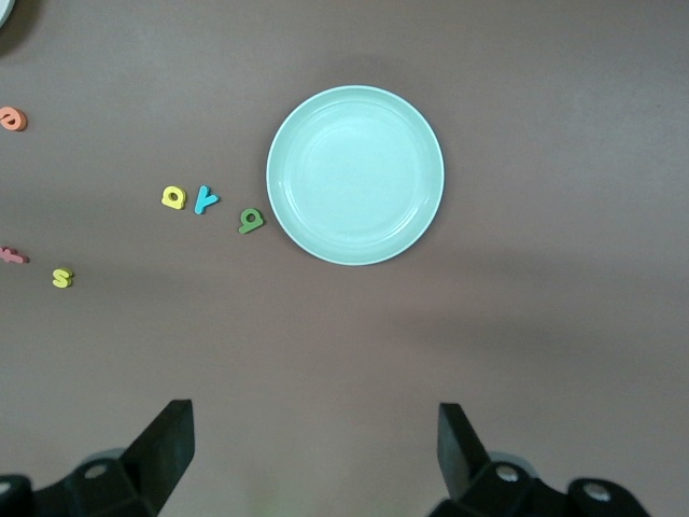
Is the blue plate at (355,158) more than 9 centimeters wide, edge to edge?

Yes.

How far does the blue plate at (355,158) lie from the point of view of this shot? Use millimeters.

About 479 millimeters.

